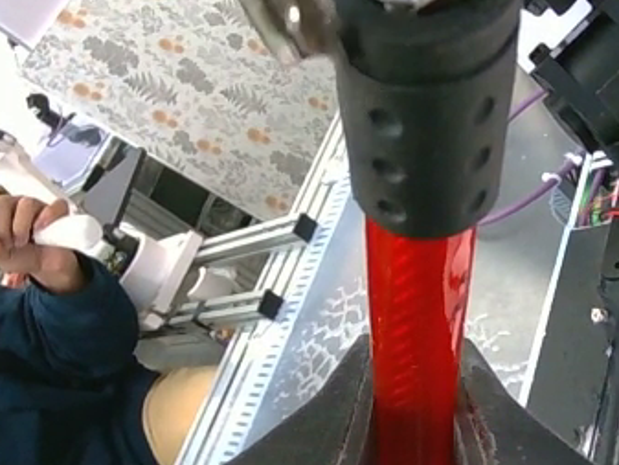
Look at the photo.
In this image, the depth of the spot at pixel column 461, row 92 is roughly 0.066 m.
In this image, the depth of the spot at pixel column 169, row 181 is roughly 2.706 m.
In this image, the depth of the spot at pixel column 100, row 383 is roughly 1.089 m.
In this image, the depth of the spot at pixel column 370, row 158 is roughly 0.075 m.
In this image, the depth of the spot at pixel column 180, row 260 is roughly 1.039 m.
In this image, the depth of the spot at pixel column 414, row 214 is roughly 0.079 m.
